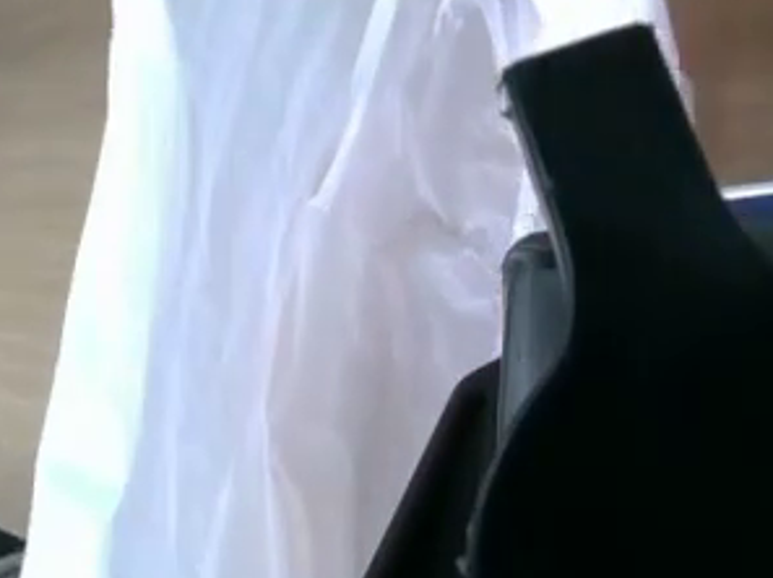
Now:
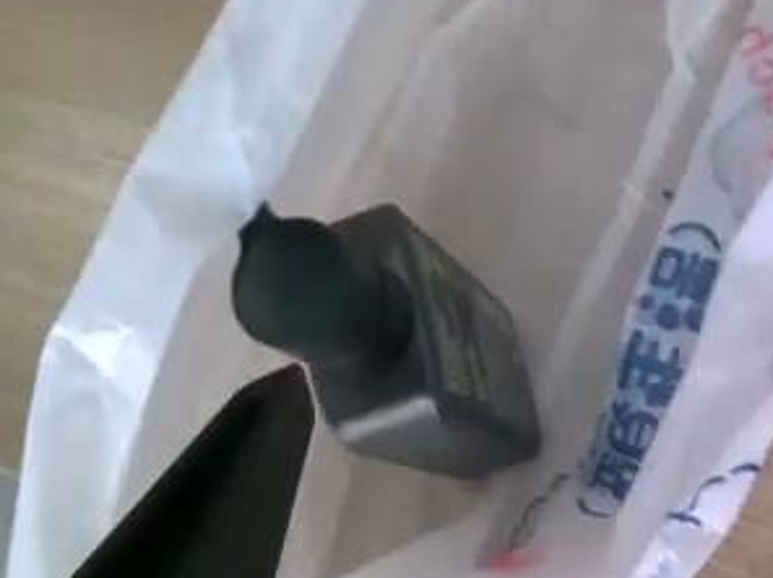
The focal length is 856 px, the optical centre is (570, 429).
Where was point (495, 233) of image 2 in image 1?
[414, 351]
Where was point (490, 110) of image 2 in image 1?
[387, 242]
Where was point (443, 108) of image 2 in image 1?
[345, 254]
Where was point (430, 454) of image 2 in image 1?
out of view
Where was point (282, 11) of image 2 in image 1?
[80, 298]
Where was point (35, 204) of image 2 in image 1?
hidden
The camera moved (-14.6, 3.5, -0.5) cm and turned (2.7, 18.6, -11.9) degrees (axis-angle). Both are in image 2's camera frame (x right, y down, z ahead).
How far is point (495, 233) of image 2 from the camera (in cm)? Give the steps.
Match in image 1: (414, 351)
Lens distortion: small
With the camera's turn undone = (414, 351) rotated by (-2.7, -18.6, 11.9) degrees = (119, 320)
Parallax in x = 119 - 495 = -376 px
Pixels from centre = 119 - 570 = -451 px
Depth = (focal length * move right - pixels from centre * move ahead) / parallax = (856 * (-14.6) - (-451) * (-0.5)) / (-376) = (-12497.6 - 225.5) / (-376) = -12723.1 / (-376) = 33.8 cm
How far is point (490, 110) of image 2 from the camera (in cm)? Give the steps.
Match in image 1: (387, 242)
Lens distortion: small
With the camera's turn undone = (387, 242) rotated by (-2.7, -18.6, 11.9) degrees = (115, 195)
Parallax in x = 115 - 490 = -375 px
Pixels from centre = 115 - 570 = -455 px
Depth = (focal length * move right - pixels from centre * move ahead) / parallax = (856 * (-14.6) - (-455) * (-0.5)) / (-375) = (-12497.6 - 227.5) / (-375) = -12725.1 / (-375) = 33.9 cm
